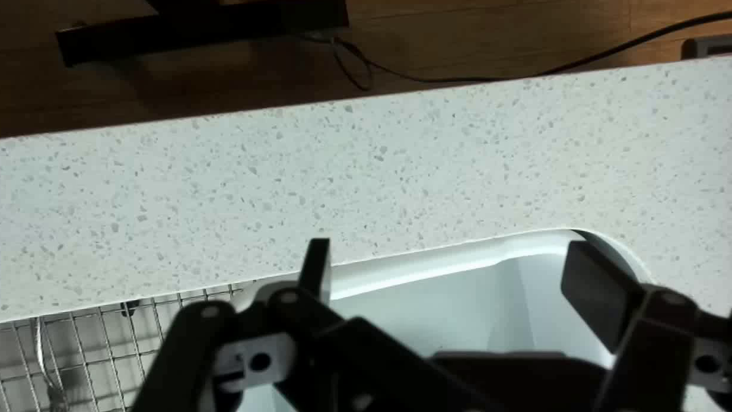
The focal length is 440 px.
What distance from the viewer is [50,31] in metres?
1.021

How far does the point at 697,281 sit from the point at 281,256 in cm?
30.4

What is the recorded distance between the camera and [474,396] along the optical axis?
7.3cm

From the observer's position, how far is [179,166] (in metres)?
0.246

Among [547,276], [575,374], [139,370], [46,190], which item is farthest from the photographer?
[139,370]

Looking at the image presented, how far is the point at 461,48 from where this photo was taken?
120.7 centimetres

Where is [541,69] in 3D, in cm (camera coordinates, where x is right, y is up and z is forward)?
(50.7, 39.6, 126.4)

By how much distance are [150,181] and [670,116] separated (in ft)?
1.109

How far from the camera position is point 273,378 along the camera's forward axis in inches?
4.51

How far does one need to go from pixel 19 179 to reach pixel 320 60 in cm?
97.6

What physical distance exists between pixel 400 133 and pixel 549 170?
4.14 inches

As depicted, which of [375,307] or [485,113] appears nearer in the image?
[485,113]

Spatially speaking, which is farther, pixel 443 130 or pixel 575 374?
pixel 443 130

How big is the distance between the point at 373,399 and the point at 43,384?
544 millimetres

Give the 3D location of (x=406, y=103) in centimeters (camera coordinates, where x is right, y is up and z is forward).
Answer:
(2.5, 6.3, 26.5)

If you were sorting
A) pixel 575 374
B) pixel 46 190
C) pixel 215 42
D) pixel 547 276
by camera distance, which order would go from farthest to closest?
1. pixel 215 42
2. pixel 547 276
3. pixel 46 190
4. pixel 575 374

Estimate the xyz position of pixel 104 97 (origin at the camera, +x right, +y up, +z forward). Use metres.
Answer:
(-0.635, 0.263, 1.058)

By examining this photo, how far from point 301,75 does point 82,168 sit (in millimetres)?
950

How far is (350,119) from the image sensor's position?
0.260 m

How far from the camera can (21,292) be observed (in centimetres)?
24.1

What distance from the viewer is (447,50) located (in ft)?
3.938

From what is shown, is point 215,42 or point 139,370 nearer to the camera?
point 139,370

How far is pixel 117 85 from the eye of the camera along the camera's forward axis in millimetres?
1059
